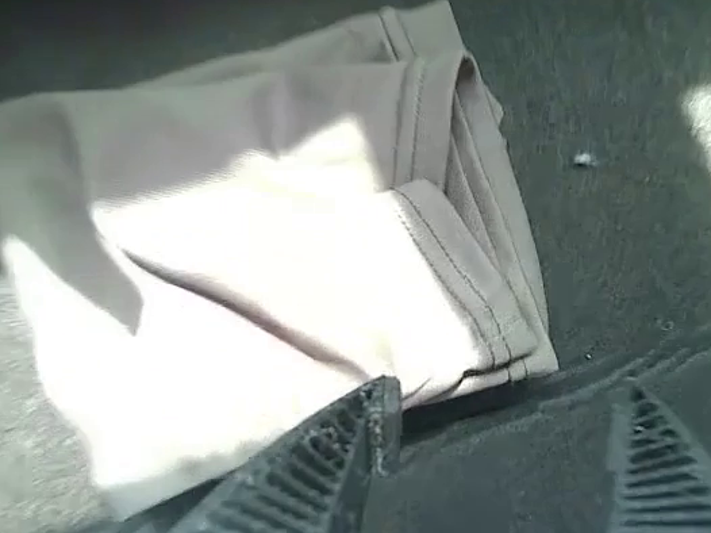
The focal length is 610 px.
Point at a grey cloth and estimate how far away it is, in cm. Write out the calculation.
Location: (242, 237)
Edge pixels: (27, 319), (519, 196)
Span in pixels = √((519 − 27)² + (319 − 196)²) = 507 px
Real span ≈ 17.9 cm
Depth = focal length × real span ÷ span in pixels = 610 × 17.9 ÷ 507 = 21.5 cm
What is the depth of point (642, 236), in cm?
26.0
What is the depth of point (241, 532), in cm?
8.9
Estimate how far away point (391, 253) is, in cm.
22.0
